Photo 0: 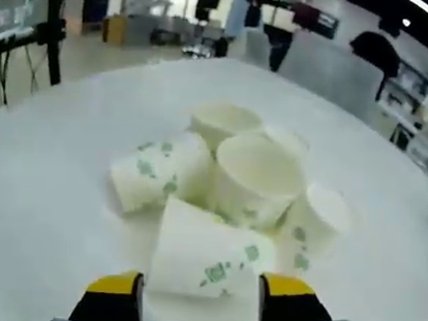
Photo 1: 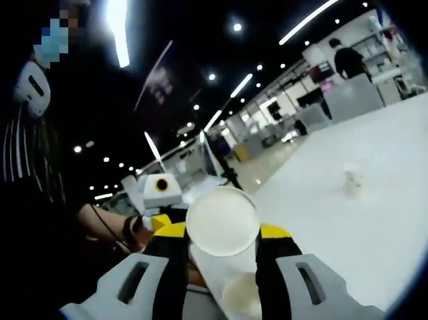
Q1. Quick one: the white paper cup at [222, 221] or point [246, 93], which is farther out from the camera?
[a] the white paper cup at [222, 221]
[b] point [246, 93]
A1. [b]

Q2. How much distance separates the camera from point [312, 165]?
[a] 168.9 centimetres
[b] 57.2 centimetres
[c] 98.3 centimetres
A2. [b]

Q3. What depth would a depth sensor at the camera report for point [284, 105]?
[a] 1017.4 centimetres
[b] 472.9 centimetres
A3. [b]

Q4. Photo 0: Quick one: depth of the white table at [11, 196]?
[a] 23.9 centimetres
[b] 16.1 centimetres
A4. [b]

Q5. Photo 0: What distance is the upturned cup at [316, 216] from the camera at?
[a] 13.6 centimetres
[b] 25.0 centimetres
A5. [a]

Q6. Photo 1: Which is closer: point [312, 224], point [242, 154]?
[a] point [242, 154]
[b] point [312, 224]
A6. [b]

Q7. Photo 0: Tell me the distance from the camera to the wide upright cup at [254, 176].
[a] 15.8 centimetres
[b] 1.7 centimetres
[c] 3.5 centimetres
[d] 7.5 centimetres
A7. [a]

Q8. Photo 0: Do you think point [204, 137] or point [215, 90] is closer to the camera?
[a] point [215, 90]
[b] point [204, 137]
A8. [b]

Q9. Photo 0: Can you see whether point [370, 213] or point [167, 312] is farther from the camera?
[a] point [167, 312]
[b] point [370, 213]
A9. [b]

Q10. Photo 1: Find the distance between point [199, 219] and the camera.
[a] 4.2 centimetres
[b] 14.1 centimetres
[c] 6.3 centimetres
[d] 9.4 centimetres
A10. [d]

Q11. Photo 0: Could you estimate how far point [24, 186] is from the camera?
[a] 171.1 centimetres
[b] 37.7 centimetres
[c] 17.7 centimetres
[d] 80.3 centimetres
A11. [c]

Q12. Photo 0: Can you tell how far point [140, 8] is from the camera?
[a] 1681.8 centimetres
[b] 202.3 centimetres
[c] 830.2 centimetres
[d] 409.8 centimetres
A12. [d]

